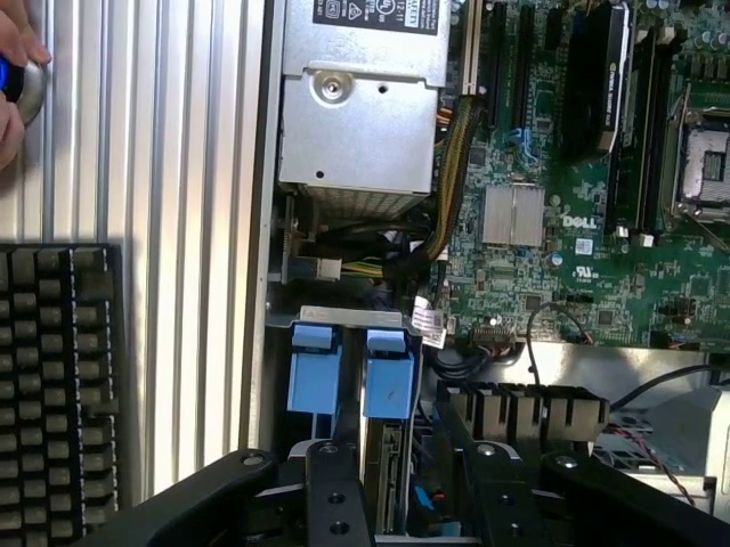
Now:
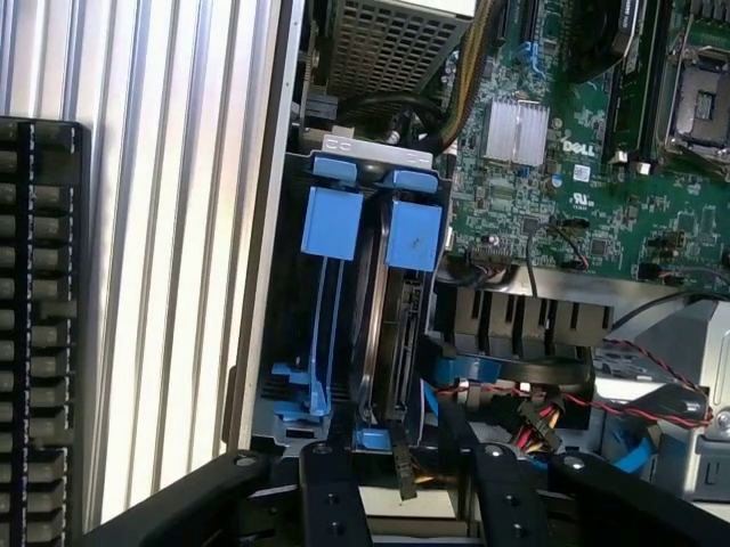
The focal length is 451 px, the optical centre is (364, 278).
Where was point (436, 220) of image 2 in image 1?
[408, 372]
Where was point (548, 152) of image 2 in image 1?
[547, 229]
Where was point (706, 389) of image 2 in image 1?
[713, 479]
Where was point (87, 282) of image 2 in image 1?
[126, 379]
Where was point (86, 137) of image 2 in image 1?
[116, 254]
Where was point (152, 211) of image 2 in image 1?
[178, 311]
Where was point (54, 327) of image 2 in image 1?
[100, 428]
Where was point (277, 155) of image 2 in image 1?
[257, 341]
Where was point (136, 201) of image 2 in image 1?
[163, 303]
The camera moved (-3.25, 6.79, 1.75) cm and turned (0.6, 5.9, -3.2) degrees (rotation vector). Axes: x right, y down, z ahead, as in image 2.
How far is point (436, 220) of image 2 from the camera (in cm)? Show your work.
In image 1: (408, 372)
Lens distortion: small
Corrected for the turn = (408, 372) rotated by (-0.6, -5.9, 3.2) degrees = (356, 378)
Shift in y = 378 − 220 = 158 px
Pixels from centre = 378 − 278 = 100 px
Depth = (focal length × move down − pixels from centre × move ahead) / shift = (451 × 6.79 − 100 × 1.75) / 158 = (3062.29 − 175) / 158 = 2887.29 / 158 = 18.3 cm
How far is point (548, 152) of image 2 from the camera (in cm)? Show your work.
In image 1: (547, 229)
Lens distortion: small
Corrected for the turn = (547, 229) rotated by (-0.6, -5.9, 3.2) degrees = (497, 244)
Shift in y = 244 − 152 = 92 px
Pixels from centre = 244 − 278 = -34 px
Depth = (focal length × move down − pixels from centre × move ahead) / shift = (451 × 6.79 − (-34) × 1.75) / 92 = (3062.29 − (-59.5)) / 92 = 3121.79 / 92 = 33.9 cm
